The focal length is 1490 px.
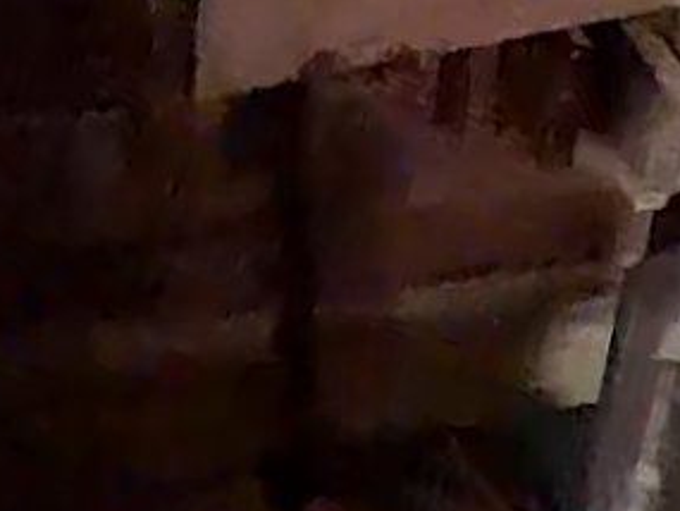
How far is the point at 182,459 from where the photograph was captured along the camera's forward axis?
887mm

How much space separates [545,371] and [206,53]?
0.404 meters

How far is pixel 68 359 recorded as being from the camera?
892mm

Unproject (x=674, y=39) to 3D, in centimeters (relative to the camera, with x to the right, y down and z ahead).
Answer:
(16.9, -10.9, 73.8)

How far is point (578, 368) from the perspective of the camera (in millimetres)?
977

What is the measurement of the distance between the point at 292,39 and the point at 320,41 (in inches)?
0.50

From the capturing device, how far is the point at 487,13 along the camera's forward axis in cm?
68.6

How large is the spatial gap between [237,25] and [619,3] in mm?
188

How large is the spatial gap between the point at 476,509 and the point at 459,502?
11 millimetres

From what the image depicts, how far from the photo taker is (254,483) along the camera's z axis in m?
0.885

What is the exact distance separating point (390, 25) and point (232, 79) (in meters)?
0.077

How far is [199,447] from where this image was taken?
0.889m

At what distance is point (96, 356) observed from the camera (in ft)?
2.938

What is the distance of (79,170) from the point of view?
0.886 metres

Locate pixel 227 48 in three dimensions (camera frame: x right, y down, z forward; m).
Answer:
(-0.050, -0.093, 0.672)

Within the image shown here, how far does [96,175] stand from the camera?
876mm

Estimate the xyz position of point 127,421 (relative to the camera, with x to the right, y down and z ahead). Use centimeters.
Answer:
(-12.3, 9.6, 89.2)
